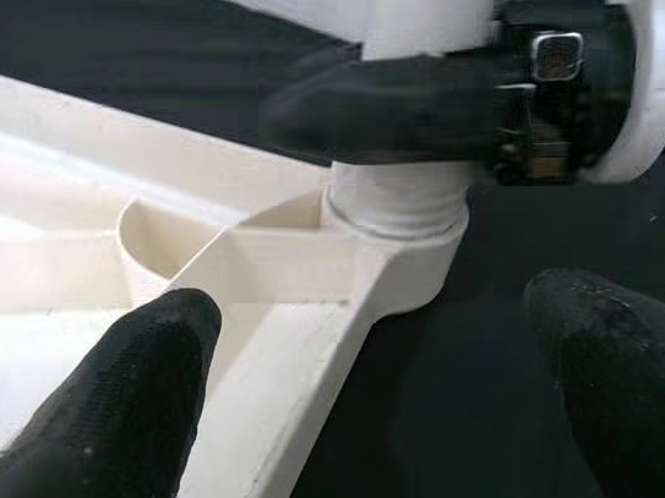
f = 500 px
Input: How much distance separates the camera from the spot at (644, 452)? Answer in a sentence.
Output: Relative to the camera, the spot at (644, 452) sits at a depth of 2.6 in.
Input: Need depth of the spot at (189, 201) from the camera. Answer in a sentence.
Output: The spot at (189, 201) lies at roughly 9.5 in from the camera.
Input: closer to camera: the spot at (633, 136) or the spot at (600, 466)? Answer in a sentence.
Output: The nearer to the camera, of the spot at (633, 136) and the spot at (600, 466), is the spot at (600, 466).
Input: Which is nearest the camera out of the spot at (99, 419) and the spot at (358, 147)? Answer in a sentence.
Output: Between the spot at (99, 419) and the spot at (358, 147), the lens is nearest to the spot at (99, 419).
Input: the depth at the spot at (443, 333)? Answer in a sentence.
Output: The spot at (443, 333) is at a depth of 9.1 in.
